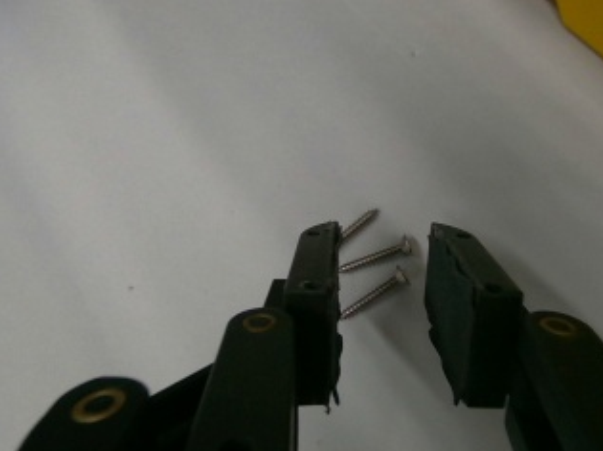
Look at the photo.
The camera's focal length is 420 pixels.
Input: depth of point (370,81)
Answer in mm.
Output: Point (370,81) sits 144mm from the camera.
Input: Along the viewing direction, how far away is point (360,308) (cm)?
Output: From where the picture was taken, point (360,308) is about 12.7cm away.
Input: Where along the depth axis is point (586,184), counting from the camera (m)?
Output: Point (586,184) lies at roughly 0.115m from the camera.
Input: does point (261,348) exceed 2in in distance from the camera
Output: Yes.
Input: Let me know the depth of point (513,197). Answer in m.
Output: Point (513,197) sits 0.121m from the camera.
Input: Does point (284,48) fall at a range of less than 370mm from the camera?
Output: Yes.
